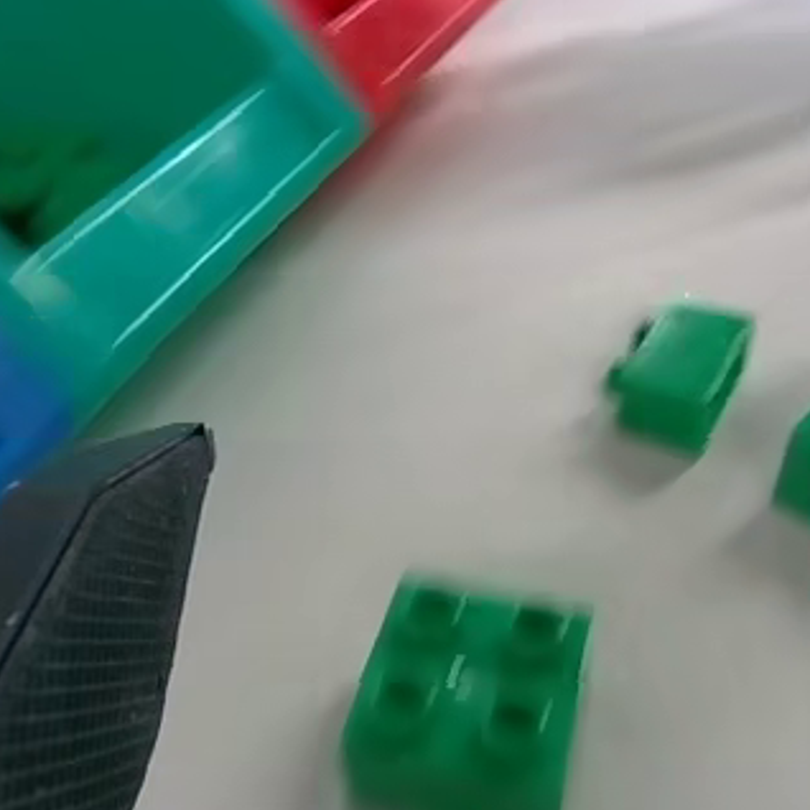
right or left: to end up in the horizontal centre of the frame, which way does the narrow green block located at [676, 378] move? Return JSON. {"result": "left"}
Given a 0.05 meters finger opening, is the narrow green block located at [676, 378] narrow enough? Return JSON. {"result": true}
